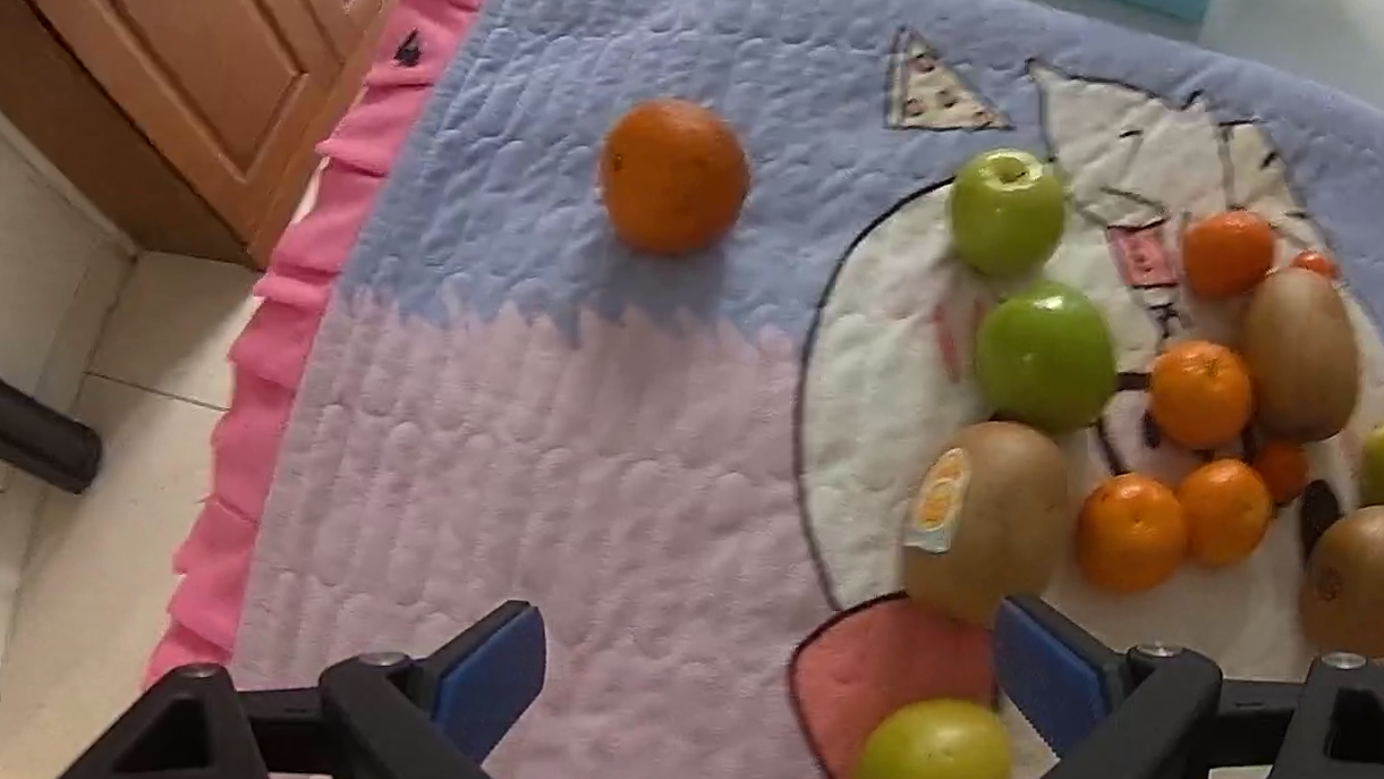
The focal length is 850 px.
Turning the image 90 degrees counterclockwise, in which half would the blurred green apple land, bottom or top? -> top
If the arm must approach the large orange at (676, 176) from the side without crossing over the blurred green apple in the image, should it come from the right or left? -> left
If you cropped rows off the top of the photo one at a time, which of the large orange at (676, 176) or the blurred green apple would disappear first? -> the large orange
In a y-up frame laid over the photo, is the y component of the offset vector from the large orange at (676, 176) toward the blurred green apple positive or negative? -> negative
